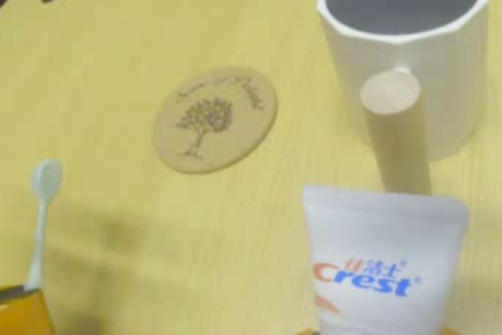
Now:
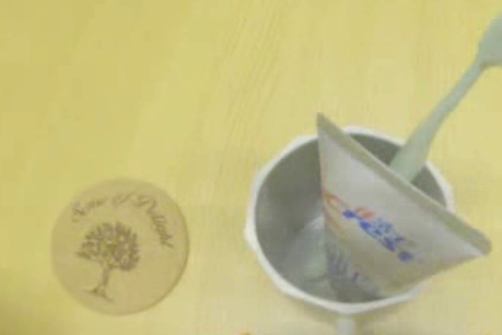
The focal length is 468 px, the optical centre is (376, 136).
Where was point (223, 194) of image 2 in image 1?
[307, 76]
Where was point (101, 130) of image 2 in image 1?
[205, 43]
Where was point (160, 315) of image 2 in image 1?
[245, 169]
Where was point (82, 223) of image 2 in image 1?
[183, 102]
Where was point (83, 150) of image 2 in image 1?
[189, 58]
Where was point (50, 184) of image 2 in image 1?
[157, 85]
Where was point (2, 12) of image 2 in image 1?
out of view
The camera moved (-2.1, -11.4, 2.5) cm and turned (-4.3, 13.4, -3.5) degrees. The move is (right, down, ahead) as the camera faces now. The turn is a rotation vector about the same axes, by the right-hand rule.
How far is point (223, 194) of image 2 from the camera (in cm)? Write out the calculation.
In image 1: (307, 76)
Lens distortion: too large to triangulate
Estimated depth ≈ 26.3 cm
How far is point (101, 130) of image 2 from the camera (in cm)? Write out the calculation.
In image 1: (205, 43)
Lens distortion: too large to triangulate
Estimated depth ≈ 27.6 cm
